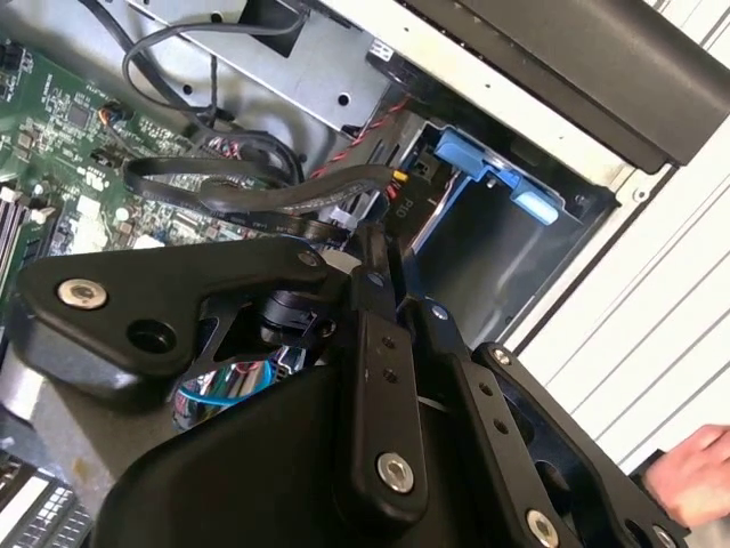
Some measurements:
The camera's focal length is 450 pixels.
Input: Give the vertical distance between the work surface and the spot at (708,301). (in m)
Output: 0.000m
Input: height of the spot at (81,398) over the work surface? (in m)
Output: 0.249m
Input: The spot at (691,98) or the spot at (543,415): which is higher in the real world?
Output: the spot at (543,415)
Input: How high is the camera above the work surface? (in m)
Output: 0.301m
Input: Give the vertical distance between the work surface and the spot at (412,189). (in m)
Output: 0.145m
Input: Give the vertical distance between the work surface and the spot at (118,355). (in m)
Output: 0.247m
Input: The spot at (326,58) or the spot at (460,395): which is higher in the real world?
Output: the spot at (460,395)
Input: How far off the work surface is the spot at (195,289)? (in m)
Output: 0.226m
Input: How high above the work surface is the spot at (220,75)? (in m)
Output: 0.000m
